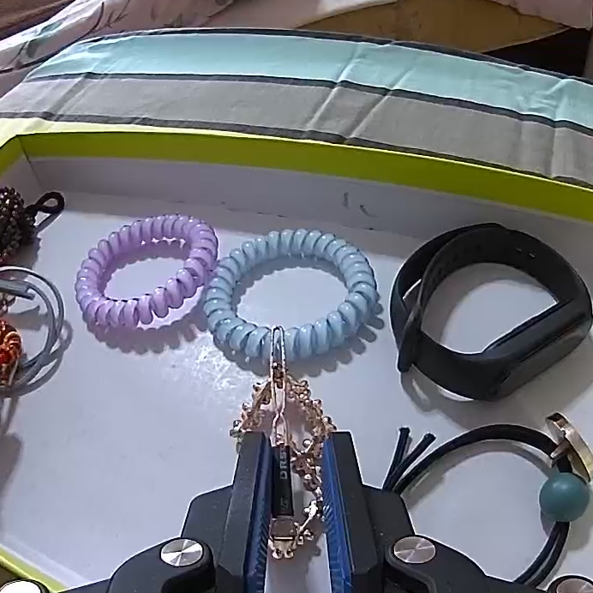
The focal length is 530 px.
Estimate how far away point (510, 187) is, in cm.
15.9
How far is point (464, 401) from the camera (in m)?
0.143
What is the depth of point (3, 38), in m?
0.597
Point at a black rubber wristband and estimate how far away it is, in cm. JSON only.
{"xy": [488, 374], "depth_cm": 13.1}
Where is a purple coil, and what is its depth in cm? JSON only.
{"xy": [103, 312], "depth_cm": 16.8}
